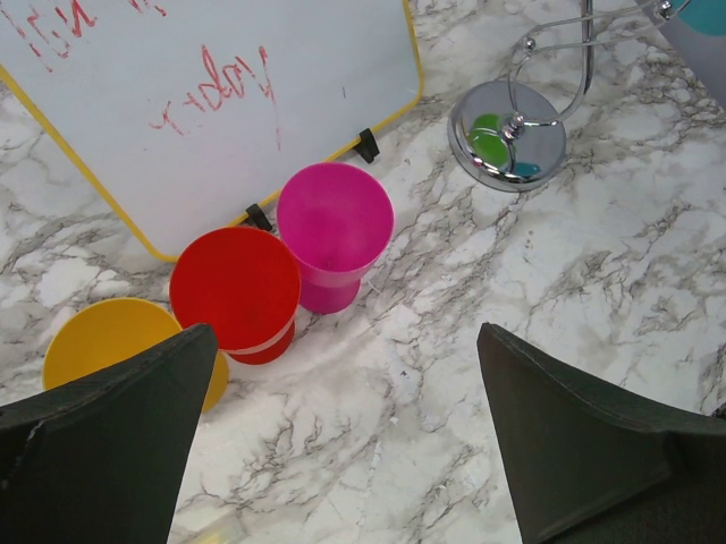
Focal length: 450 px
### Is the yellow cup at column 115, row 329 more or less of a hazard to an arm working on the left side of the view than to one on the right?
More.

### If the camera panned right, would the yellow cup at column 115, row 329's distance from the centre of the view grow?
Yes.

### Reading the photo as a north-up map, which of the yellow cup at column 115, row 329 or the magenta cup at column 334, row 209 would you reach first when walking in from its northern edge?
The magenta cup.

